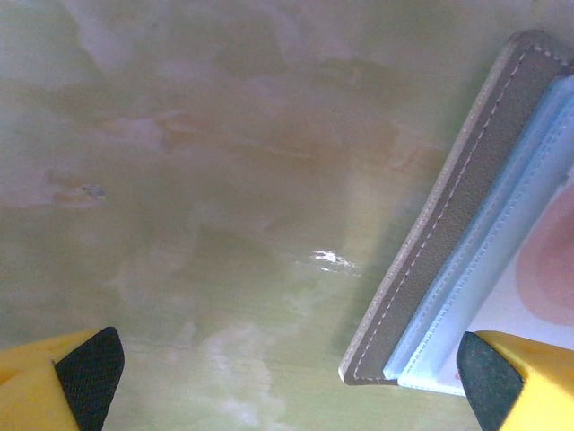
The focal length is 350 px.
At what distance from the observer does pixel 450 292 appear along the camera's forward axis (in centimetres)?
9.7

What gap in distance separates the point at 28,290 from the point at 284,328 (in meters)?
0.070

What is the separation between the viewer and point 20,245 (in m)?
0.086

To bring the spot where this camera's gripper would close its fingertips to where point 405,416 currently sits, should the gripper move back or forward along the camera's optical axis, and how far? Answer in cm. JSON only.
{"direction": "forward", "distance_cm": 3.6}

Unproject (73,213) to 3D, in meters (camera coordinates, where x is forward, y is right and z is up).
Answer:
(0.084, -0.051, 0.000)

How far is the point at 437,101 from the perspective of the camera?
0.084 m

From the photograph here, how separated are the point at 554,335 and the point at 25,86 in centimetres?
15.5

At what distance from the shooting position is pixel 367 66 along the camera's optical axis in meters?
0.079

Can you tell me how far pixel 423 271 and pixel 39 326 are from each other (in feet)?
0.349

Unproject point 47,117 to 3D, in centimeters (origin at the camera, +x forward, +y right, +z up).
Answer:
(7.5, -5.1, 2.1)

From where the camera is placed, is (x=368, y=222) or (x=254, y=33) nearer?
(x=254, y=33)

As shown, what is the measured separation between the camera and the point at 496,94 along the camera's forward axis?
0.080m

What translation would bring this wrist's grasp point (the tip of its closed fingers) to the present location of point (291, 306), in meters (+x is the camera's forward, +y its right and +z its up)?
(0.008, 0.000, 0.003)

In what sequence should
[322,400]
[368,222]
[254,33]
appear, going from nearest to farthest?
[254,33] → [368,222] → [322,400]

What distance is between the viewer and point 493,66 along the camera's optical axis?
82mm

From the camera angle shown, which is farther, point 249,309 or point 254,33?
point 249,309

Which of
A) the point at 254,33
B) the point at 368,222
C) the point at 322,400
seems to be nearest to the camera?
the point at 254,33

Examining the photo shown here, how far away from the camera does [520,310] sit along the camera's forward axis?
0.102m

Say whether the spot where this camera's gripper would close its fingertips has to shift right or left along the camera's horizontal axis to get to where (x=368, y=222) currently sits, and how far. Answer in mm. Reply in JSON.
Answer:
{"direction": "right", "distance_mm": 21}

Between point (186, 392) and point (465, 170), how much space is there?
0.105m

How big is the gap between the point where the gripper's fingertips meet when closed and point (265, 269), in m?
0.016

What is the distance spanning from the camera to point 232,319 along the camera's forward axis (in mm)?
103

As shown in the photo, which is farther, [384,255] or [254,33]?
[384,255]

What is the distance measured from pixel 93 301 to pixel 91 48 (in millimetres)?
63

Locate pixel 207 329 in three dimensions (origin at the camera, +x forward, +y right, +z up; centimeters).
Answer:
(10.3, -2.3, -3.3)

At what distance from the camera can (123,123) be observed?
77mm

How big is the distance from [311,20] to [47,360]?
0.290 ft
